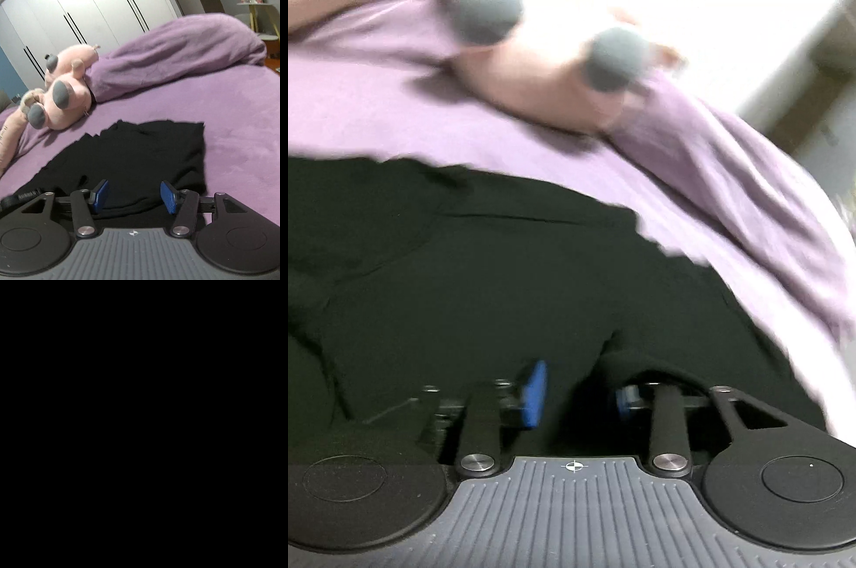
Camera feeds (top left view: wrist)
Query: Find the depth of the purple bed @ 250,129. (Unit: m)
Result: 0.231 metres.
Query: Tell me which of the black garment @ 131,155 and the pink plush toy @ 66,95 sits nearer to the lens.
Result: The black garment.
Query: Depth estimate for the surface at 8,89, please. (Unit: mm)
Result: 1685 millimetres.
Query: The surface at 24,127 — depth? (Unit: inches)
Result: 27.6 inches.
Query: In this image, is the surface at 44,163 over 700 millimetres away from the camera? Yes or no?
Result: No.
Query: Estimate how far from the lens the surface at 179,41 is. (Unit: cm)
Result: 42.1 centimetres.
